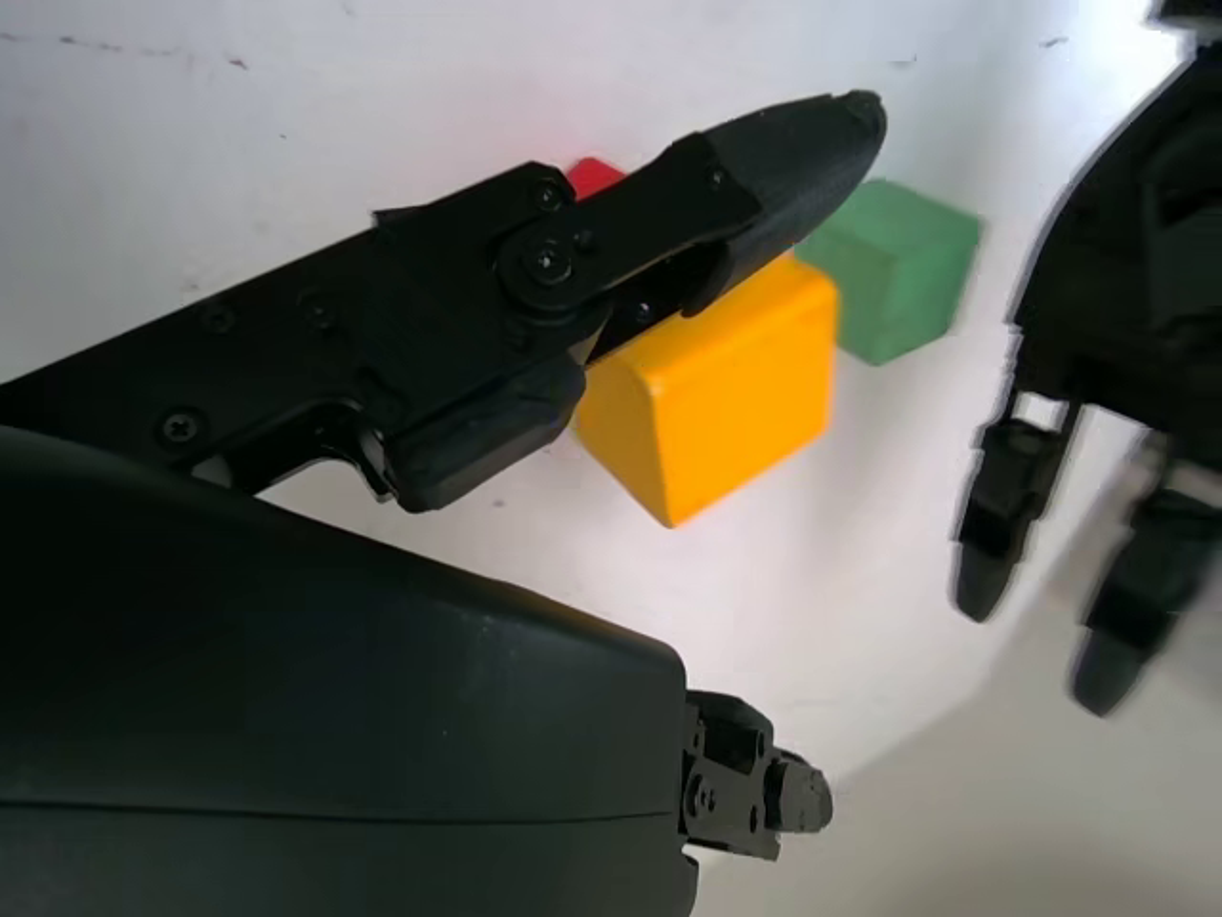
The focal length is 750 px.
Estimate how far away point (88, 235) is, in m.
0.159
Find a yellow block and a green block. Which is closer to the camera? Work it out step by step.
Yellow block: pixel (724, 390), depth ≈ 14.2 cm
Green block: pixel (890, 270), depth ≈ 25.0 cm
Comparison: 14.2 < 25.0
Closer: yellow block
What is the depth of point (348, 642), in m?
0.061
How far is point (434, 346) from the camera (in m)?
0.083
